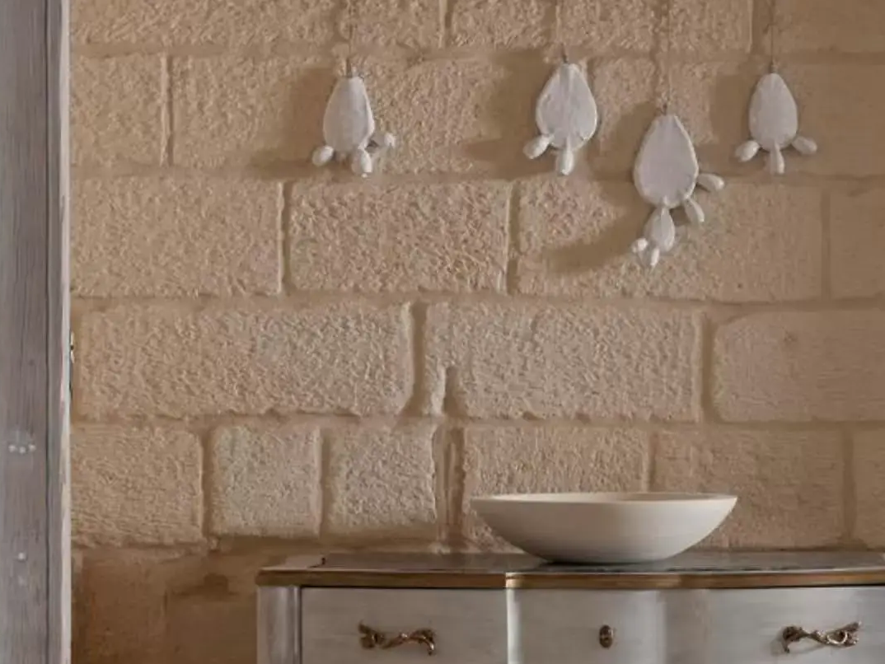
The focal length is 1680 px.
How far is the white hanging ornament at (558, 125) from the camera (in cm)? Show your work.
Opposite edges: (582, 62), (530, 159)
Real size ~ 21.1 cm
Apparent size = sqrt((582 - 530)**2 + (159 - 62)**2) = 110 px
Distance = focal length * real size / apparent size = 1680 * 21.1 / 110 = 322.3 cm
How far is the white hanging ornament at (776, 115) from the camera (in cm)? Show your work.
Opposite edges: (772, 68), (810, 155)
Real size ~ 18.4 cm
Apparent size = sqrt((810 - 772)**2 + (155 - 68)**2) = 95 px
Distance = focal length * real size / apparent size = 1680 * 18.4 / 95 = 325.4 cm
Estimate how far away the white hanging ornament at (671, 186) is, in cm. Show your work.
Opposite edges: (694, 142), (631, 252)
Real size ~ 24.2 cm
Apparent size = sqrt((694 - 631)**2 + (252 - 142)**2) = 127 px
Distance = focal length * real size / apparent size = 1680 * 24.2 / 127 = 320.1 cm
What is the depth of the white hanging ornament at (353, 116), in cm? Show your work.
Opposite edges: (351, 69), (325, 165)
Real size ~ 18.8 cm
Apparent size = sqrt((351 - 325)**2 + (165 - 69)**2) = 99 px
Distance = focal length * real size / apparent size = 1680 * 18.8 / 99 = 319.0 cm
